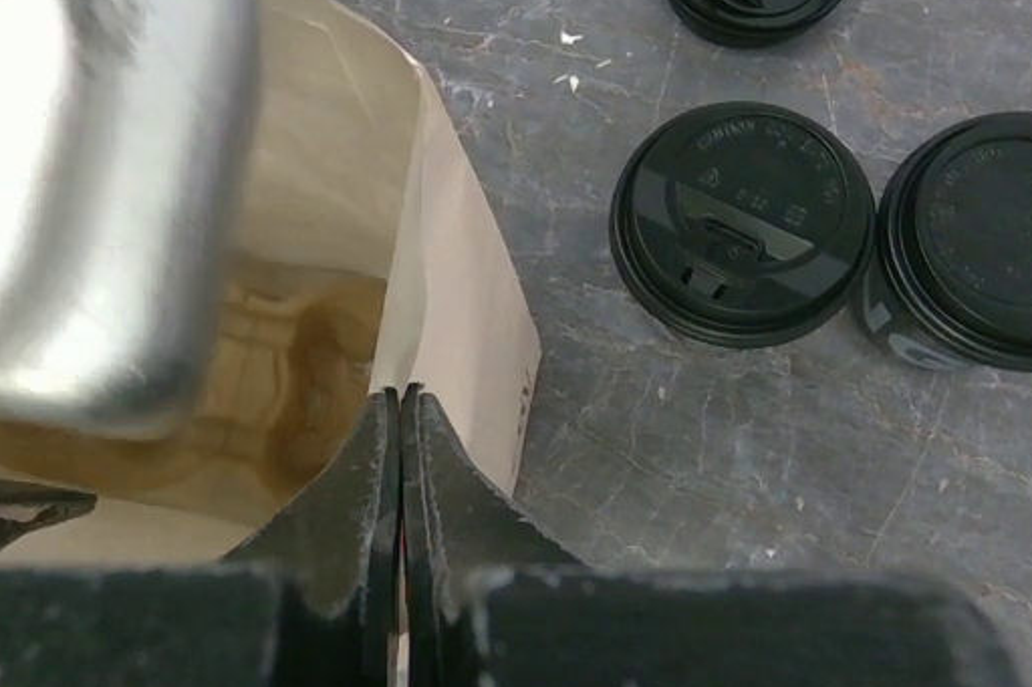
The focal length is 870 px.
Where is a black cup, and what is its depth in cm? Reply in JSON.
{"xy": [1030, 234], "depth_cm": 28.2}
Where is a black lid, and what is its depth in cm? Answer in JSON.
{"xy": [740, 234], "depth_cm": 29.7}
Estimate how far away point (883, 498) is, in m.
0.363
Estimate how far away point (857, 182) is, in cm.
29.4
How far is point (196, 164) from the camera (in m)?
0.064
